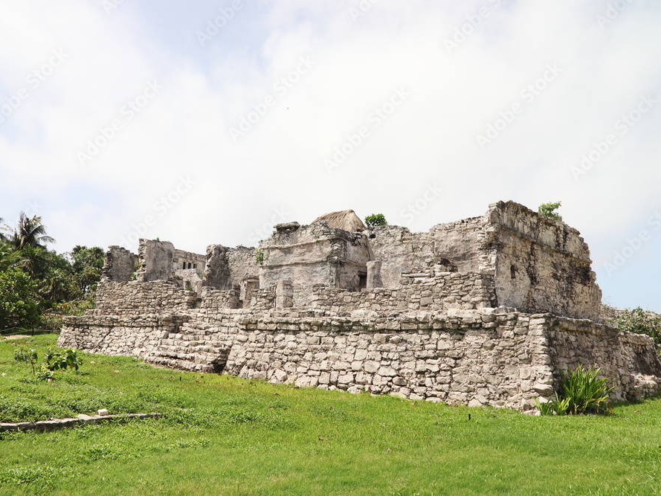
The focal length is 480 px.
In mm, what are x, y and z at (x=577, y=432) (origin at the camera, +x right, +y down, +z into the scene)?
(3391, 2539, 6778)

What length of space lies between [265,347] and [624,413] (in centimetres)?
727

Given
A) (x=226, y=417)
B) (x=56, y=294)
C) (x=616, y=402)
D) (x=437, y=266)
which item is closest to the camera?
(x=226, y=417)

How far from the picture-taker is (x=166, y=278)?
32.9 m

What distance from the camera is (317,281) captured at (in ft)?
73.3

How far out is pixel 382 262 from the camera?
2287 cm

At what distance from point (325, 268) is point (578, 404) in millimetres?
14831

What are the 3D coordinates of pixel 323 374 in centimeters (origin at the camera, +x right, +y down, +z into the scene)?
(-15, 273, 1044)

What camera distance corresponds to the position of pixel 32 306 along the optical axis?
20.3 meters

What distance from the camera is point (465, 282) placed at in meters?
11.6

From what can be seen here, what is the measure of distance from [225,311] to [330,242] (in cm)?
1026

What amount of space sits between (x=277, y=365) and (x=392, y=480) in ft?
21.2

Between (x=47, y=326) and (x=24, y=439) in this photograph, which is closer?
(x=24, y=439)

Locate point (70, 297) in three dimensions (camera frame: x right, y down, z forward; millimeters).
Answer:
(-19244, 3641, 35249)

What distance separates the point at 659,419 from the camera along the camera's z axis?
8.22 m

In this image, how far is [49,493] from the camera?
13.9 ft

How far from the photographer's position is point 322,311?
11.6 m

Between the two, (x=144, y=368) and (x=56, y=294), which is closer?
(x=144, y=368)

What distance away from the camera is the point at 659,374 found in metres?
13.7

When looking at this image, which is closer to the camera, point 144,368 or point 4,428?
point 4,428

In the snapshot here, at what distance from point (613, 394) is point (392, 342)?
443cm

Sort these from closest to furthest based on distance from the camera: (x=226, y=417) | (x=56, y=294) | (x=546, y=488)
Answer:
(x=546, y=488) → (x=226, y=417) → (x=56, y=294)

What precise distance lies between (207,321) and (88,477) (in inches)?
329
